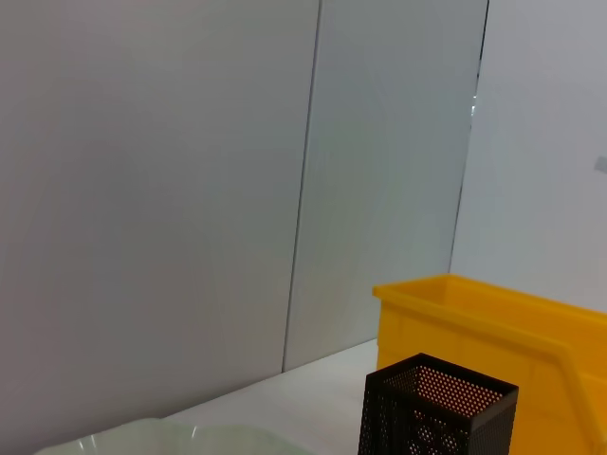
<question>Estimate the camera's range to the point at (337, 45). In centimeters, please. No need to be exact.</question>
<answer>Estimated at 61 centimeters.</answer>
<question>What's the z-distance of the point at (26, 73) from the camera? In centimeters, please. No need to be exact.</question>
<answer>That's 38 centimeters.</answer>
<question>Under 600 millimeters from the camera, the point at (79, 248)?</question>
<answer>Yes</answer>
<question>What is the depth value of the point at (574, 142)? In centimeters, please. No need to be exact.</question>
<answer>I'd estimate 82 centimeters.</answer>
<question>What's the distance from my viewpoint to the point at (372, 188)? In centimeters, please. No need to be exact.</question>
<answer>Looks like 71 centimeters.</answer>
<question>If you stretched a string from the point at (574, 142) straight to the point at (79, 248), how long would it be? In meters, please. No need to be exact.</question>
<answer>About 0.69 meters, straight-line.</answer>
